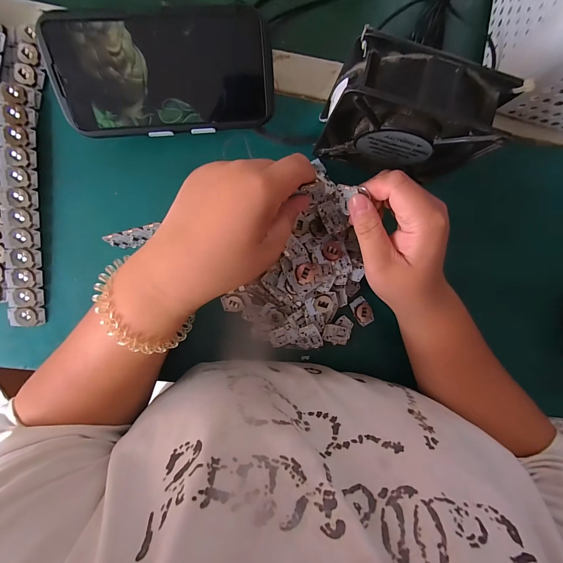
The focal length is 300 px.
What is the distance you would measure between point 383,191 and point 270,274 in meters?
0.127

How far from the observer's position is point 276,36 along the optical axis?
305 millimetres

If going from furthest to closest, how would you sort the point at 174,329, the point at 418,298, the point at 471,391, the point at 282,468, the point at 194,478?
the point at 471,391
the point at 418,298
the point at 174,329
the point at 282,468
the point at 194,478

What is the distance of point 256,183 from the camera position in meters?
0.174

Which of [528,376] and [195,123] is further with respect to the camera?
[528,376]

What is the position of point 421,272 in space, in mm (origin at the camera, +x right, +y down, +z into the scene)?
(102, -6, 217)

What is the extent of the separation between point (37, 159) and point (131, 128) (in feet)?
0.320

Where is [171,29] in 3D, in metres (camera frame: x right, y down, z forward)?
(-0.086, -0.197, 0.234)

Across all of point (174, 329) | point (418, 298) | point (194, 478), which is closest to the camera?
point (194, 478)

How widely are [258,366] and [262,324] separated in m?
0.047

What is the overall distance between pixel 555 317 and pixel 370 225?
0.968ft

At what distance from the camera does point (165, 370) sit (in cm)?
37.0

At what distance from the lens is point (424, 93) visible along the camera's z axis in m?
0.191

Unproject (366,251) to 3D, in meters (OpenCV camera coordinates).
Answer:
(0.063, -0.022, 0.223)

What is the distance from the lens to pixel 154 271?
18.1 cm

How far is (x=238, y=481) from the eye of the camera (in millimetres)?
169

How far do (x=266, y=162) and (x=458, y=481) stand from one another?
0.231m

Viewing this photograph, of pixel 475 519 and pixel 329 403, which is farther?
pixel 329 403

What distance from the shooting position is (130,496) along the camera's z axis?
160mm

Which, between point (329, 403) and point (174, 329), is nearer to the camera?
point (174, 329)

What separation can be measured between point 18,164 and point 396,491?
39.6 cm

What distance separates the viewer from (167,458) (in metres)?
0.177

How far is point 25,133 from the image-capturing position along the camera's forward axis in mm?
270
